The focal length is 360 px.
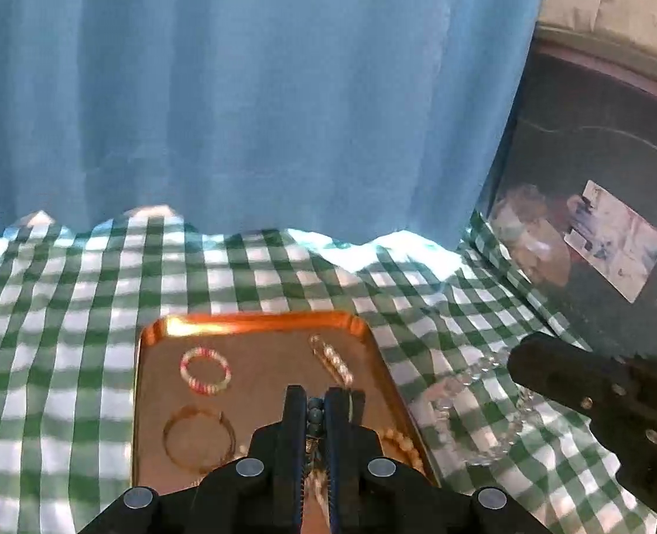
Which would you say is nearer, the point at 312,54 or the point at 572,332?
the point at 312,54

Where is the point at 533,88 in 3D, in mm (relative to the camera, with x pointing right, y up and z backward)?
(354, 316, -493)

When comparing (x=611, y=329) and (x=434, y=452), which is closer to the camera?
(x=434, y=452)

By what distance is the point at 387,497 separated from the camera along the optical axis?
0.068m

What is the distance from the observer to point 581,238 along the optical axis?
450mm

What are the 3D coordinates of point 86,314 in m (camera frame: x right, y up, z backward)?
(-0.276, -0.048, -0.342)

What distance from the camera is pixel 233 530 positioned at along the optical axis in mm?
56

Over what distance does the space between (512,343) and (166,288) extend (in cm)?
47.6

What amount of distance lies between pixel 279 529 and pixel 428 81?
50.8cm

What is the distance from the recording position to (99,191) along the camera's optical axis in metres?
0.428

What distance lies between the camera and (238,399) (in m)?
0.313

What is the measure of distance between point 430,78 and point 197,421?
19.54 inches

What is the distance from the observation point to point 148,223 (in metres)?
0.515

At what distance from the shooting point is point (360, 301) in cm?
47.2

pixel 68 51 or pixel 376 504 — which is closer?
pixel 376 504

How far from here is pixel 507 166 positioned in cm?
59.8

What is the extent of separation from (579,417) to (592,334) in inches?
5.61

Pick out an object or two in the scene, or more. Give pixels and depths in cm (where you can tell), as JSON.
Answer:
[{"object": "strand", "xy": [464, 403]}, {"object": "green-check cloth", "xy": [19, 374], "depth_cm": 25.0}, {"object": "dark-bead chain", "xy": [314, 413]}, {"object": "copper tray", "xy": [253, 327], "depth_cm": 38.9}]
